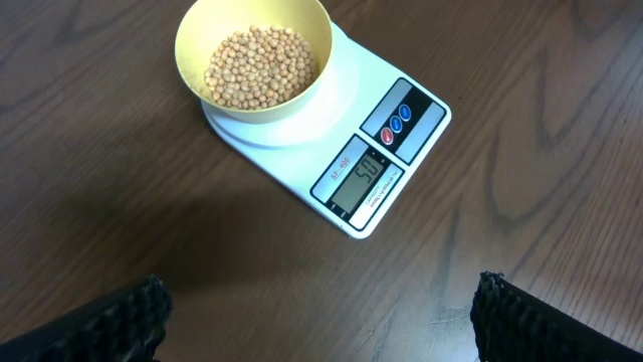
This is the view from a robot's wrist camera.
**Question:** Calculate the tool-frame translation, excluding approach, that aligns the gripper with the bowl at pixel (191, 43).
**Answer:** 0.106 m to the left, 0.057 m up

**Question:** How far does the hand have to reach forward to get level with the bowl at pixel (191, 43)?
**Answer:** 0.210 m

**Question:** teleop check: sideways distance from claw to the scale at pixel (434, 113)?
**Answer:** 0.101 m to the right

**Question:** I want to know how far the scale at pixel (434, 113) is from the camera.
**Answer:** 0.299 m

